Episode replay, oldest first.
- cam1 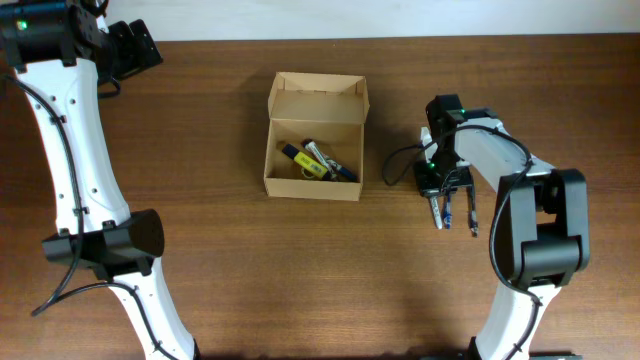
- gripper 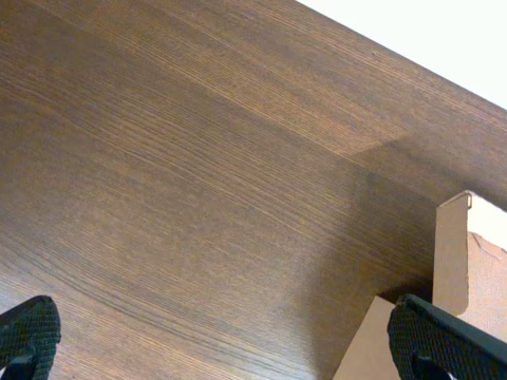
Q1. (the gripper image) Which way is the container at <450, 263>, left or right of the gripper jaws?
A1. right

